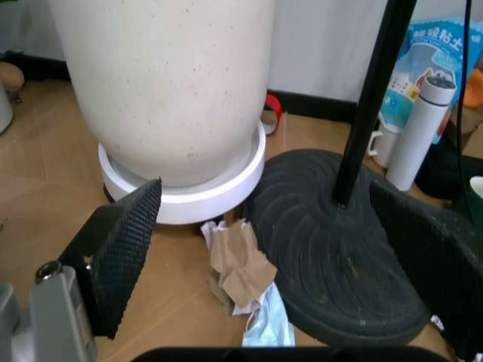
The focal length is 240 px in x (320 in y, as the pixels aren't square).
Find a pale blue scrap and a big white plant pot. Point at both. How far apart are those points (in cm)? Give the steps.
Pale blue scrap: pixel (268, 326), depth ~ 39.4 cm
Big white plant pot: pixel (173, 90), depth ~ 35.8 cm
Difference in the image plane ~ 31.3 cm
Depth difference = 39.4 - 35.8 = 3.6 cm
Distance = sqrt(difference in the image plane**2 + depth difference**2) = sqrt(31.3**2 + 3.6**2) = 31.5 cm
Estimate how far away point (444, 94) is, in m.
0.53
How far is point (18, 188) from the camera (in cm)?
61.4
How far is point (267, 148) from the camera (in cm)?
76.0
